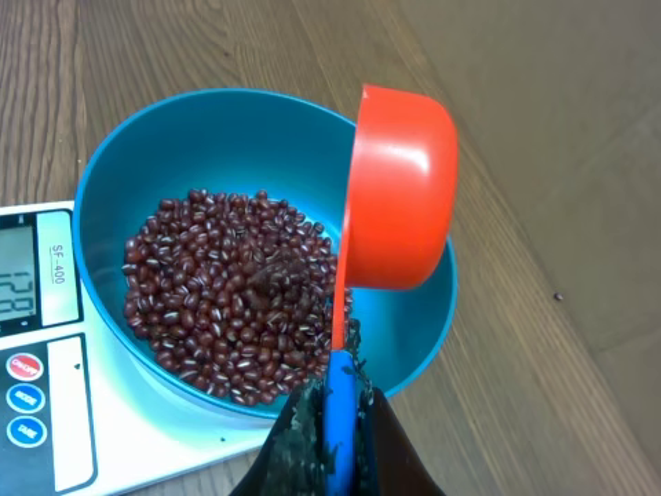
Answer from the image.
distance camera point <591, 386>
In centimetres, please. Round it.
Approximately 36 cm
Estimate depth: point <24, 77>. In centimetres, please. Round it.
Approximately 31 cm
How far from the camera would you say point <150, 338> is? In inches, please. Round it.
Approximately 8 in
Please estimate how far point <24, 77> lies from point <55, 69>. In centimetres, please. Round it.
Approximately 2 cm
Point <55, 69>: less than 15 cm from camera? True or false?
False
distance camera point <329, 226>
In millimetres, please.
Approximately 279 mm
